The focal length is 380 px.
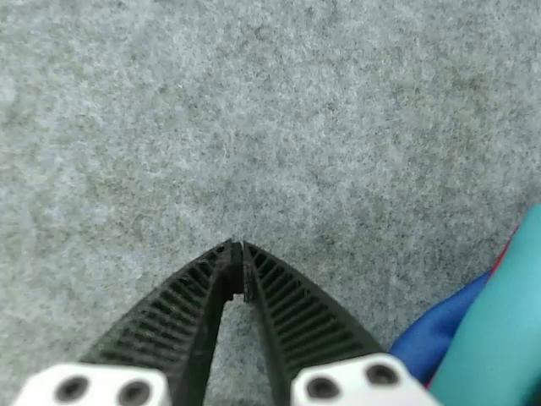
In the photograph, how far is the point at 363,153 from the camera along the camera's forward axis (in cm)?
14.5

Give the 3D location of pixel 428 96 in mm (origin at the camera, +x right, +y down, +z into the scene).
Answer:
(63, -39, 148)

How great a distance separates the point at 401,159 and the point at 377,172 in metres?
0.011

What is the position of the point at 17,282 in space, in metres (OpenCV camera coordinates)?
(-0.085, 0.029, 0.132)

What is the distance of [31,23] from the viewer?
13.8 centimetres

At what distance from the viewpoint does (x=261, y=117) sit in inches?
5.59

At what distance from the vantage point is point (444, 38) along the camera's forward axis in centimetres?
15.0

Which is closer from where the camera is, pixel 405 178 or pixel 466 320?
pixel 466 320

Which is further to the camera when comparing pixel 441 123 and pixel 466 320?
pixel 441 123

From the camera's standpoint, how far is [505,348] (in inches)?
3.90

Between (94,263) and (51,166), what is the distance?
3.7 centimetres

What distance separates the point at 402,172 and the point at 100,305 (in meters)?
0.120

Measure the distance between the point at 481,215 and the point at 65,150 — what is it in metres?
0.155

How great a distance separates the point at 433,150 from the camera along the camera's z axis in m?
0.147

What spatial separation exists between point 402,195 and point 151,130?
9.6 centimetres

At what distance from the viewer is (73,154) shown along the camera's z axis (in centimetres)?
13.6

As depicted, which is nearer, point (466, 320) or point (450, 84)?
point (466, 320)

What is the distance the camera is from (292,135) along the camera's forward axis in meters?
0.143

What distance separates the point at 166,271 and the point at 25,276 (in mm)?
47

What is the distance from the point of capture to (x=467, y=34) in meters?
0.151

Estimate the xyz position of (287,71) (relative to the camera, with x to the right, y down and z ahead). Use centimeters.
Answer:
(0.8, -4.7, 14.3)
